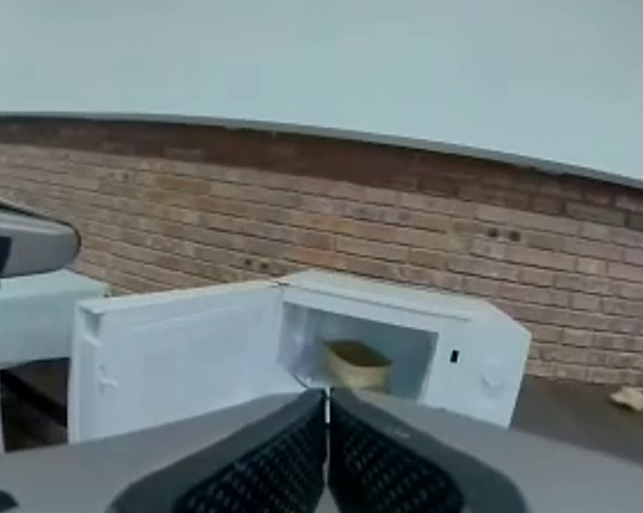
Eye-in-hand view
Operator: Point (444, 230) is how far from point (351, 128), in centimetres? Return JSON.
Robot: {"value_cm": 42.1}
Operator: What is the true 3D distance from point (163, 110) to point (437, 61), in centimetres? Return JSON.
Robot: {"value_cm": 90.8}
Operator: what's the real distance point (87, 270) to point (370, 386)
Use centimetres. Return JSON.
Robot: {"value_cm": 125.1}
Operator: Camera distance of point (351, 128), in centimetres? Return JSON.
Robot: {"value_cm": 96.1}
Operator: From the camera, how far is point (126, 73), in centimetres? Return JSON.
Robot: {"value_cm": 111.2}
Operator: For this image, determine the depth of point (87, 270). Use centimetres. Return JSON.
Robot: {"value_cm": 131.6}
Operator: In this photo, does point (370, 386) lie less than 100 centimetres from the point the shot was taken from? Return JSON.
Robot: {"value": true}
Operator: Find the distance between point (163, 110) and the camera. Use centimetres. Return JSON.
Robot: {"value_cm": 108.3}
